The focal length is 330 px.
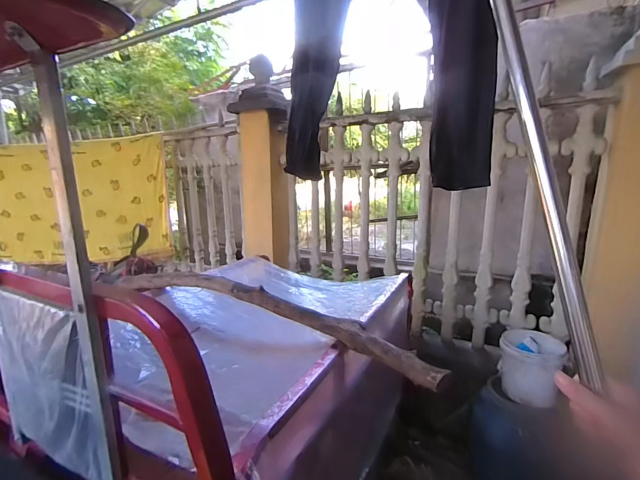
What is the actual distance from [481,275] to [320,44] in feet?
5.08

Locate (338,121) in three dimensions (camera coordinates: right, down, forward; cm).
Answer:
(11.0, -71.5, 203.0)

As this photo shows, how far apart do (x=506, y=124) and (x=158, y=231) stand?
8.157 ft

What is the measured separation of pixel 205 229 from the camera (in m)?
2.84

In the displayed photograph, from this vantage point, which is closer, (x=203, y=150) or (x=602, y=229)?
(x=602, y=229)

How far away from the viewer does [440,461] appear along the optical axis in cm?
180.9

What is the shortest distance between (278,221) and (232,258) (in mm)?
578

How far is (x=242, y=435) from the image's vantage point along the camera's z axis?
0.70 metres

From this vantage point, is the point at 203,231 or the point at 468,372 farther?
the point at 203,231

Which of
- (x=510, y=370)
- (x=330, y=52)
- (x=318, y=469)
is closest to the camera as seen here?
(x=330, y=52)

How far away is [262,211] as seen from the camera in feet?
7.76

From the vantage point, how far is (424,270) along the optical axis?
195.7 cm

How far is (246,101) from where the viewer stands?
85.35 inches

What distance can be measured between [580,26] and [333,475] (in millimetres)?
2713

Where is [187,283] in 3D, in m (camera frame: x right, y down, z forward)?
(-0.540, 0.178, 1.359)

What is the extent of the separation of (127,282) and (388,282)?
4.004 feet

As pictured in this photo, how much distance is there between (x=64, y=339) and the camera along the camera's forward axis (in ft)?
2.14

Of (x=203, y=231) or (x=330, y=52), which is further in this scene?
(x=203, y=231)

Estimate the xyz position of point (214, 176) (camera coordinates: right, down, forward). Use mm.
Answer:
(-814, -495, 2593)

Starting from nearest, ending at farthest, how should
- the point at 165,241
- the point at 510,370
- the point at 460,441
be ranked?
the point at 510,370
the point at 460,441
the point at 165,241

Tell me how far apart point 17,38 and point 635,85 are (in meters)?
2.01

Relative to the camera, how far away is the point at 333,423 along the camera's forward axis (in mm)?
1005

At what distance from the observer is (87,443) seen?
2.272 ft
